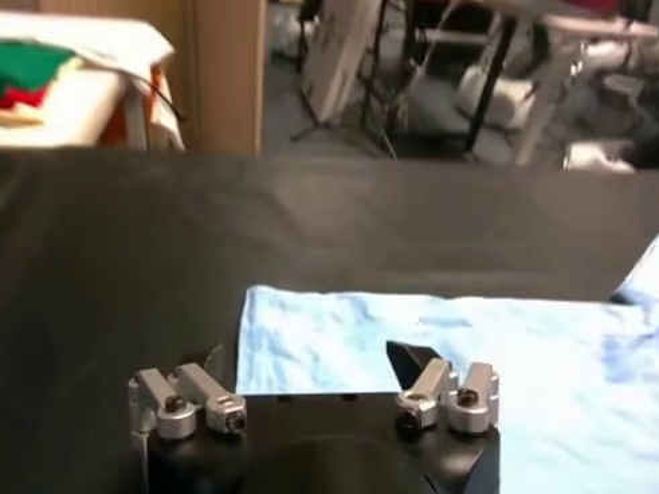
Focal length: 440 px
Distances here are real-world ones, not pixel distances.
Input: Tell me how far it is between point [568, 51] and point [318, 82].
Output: 4.6 feet.
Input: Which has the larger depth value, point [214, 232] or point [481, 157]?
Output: Point [481, 157].
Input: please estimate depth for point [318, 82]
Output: 8.5 feet.
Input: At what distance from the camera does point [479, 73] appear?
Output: 9.4 feet.
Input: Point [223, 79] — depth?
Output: 4.9 feet.
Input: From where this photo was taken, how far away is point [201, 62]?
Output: 5.3 feet.
